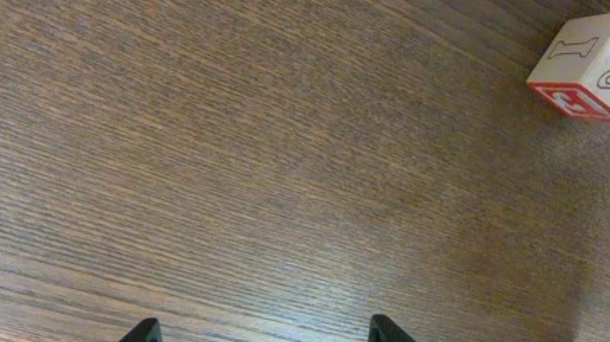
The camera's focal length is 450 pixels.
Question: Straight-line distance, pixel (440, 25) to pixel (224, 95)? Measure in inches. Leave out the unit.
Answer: 4

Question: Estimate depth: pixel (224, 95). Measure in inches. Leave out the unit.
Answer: 7

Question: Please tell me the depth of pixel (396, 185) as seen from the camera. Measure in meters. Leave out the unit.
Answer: 0.20

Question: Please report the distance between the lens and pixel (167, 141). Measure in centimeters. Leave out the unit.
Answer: 17

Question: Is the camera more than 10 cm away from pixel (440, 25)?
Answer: Yes.

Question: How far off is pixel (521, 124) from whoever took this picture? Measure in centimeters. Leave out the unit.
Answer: 21

